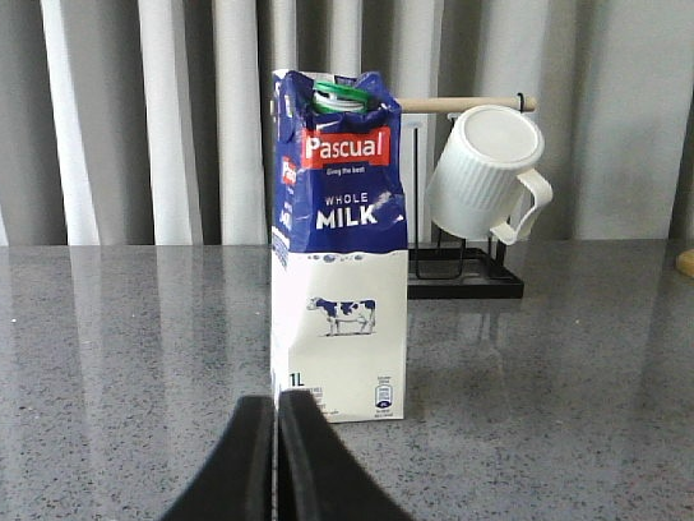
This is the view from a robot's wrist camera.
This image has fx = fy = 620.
**Check whether the width of the cup is under 6 inches.**
Yes.

